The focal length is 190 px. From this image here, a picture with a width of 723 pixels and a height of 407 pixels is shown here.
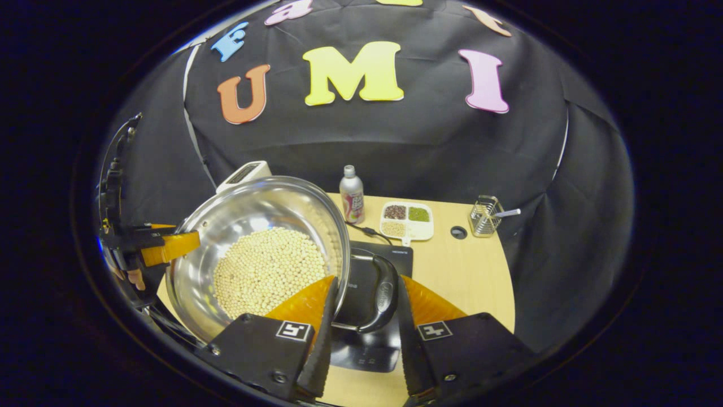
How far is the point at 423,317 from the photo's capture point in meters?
0.077

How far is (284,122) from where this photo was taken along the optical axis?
0.596 meters

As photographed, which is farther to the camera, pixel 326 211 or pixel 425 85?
pixel 425 85

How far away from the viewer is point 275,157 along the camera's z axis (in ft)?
2.379

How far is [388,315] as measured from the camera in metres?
0.098

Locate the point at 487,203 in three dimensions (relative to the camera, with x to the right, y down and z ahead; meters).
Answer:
(0.372, -0.016, 0.453)

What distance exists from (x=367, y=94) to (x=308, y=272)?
0.619m

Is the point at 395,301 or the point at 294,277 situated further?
the point at 294,277

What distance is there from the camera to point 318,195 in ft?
0.655

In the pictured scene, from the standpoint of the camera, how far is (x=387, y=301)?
0.105m

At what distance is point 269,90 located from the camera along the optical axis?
0.491 metres

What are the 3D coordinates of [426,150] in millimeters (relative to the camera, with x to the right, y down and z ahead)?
(226, -239, 601)

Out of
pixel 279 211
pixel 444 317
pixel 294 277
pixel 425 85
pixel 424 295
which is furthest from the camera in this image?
pixel 425 85

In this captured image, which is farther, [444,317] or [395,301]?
[395,301]

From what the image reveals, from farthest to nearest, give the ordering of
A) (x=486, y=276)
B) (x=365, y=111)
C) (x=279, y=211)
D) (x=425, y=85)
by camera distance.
1. (x=365, y=111)
2. (x=425, y=85)
3. (x=486, y=276)
4. (x=279, y=211)

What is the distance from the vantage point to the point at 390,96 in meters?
0.499

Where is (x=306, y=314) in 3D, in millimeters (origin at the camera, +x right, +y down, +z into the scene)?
(-33, 68, 83)

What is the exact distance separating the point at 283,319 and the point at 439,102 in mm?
680

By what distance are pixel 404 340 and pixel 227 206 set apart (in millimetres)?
291

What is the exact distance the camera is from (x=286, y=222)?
0.237 m

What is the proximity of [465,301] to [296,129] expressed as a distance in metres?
0.828

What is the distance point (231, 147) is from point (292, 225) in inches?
33.61

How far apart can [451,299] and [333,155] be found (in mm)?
681
